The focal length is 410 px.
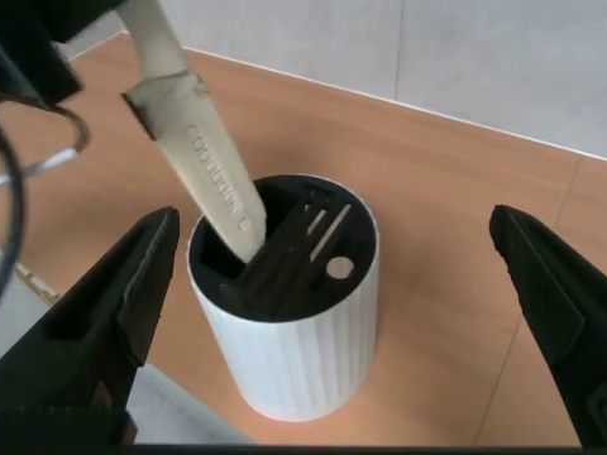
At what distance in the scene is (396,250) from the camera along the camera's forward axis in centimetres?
55.6

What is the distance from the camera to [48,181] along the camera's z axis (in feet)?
2.429

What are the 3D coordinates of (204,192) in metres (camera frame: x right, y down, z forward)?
(-0.065, -0.023, 0.273)

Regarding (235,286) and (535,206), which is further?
(535,206)

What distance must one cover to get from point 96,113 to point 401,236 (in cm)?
70.7

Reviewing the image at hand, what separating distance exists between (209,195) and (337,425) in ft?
0.912

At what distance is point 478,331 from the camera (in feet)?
1.539

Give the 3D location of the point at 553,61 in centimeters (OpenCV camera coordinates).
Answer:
(34.8, -23.2, 56.9)

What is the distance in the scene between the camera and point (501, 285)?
1.659ft

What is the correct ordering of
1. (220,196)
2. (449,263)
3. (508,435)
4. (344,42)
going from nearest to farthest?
(220,196), (508,435), (449,263), (344,42)

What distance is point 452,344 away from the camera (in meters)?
0.463

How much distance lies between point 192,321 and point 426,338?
279 mm

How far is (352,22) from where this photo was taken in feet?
2.283

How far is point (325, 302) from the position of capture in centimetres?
28.8

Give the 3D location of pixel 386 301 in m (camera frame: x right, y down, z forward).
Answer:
(0.102, 0.091, 0.506)

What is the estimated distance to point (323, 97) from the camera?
0.825 metres

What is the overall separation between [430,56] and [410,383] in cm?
50.3

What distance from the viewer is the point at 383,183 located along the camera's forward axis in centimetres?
64.8

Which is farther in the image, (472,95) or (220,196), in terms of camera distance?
(472,95)

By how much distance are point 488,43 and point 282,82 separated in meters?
0.415

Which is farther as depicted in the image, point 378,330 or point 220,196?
point 378,330

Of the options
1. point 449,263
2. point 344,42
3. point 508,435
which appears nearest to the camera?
point 508,435

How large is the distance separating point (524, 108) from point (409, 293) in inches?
14.32
